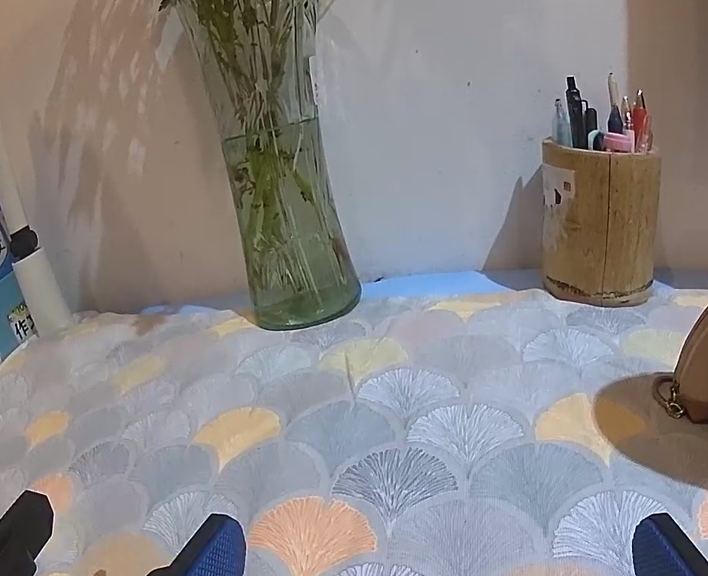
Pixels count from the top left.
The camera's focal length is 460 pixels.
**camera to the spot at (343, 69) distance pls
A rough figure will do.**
37 cm

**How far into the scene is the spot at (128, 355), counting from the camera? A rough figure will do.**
38 cm

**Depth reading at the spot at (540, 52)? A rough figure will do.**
32 cm

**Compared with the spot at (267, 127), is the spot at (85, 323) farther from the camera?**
yes

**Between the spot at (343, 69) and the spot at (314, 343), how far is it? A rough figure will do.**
23 cm

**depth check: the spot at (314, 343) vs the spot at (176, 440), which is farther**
the spot at (314, 343)

